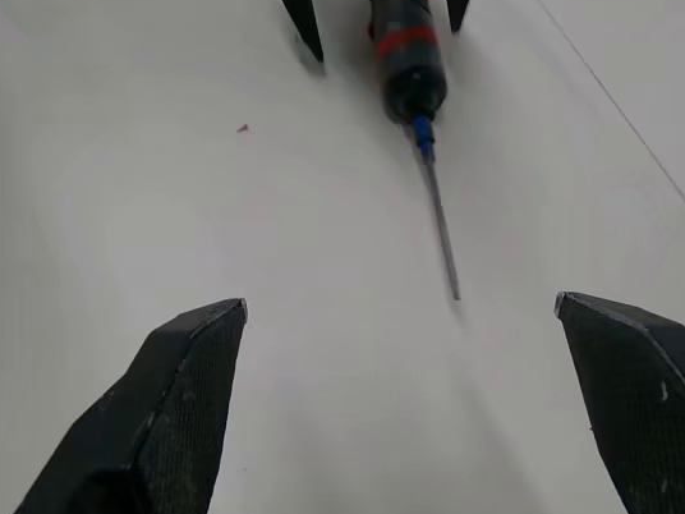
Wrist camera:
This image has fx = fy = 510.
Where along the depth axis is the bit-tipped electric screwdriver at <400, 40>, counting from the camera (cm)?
25.7 cm.
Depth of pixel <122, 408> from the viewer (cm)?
6.2 cm.
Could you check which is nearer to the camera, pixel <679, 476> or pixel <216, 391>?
Pixel <679, 476>.
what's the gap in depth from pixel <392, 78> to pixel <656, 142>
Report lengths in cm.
4.6 cm.
